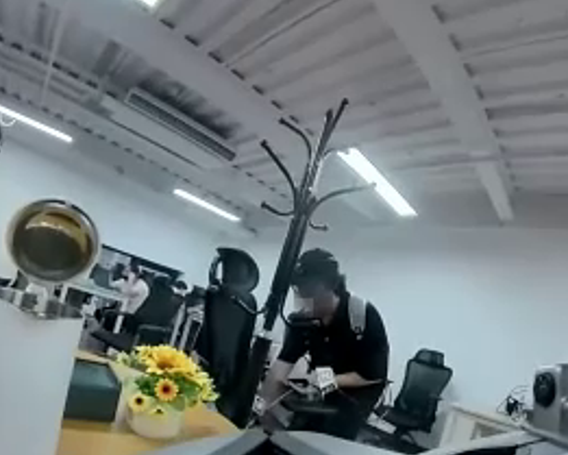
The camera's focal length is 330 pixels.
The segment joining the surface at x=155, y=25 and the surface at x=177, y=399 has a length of 2.78 m.
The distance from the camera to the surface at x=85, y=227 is 0.41 m.
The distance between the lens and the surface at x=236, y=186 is 4.83 m.
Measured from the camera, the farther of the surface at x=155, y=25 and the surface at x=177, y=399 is the surface at x=155, y=25.
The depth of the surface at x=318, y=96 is 2.94 m.
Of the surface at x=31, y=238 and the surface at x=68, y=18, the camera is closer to the surface at x=31, y=238.
